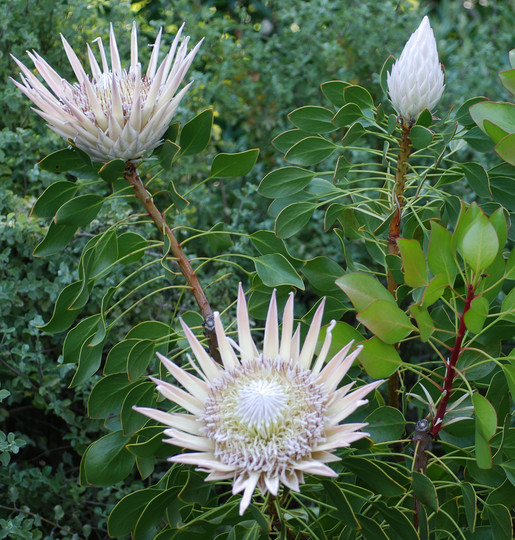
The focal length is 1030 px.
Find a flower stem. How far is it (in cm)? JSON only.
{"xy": [397, 229], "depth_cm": 93.0}
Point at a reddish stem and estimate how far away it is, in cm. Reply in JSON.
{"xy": [177, 254], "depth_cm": 89.6}
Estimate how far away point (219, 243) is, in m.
1.007
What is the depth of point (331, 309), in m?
0.912
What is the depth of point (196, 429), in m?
0.763
